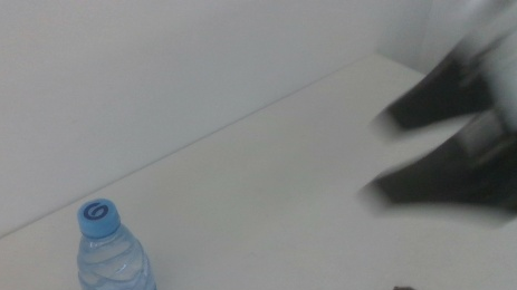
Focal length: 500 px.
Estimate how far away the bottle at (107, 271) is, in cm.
45.1
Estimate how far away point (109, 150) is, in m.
0.644
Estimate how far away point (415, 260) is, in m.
0.558
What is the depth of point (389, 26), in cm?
85.4
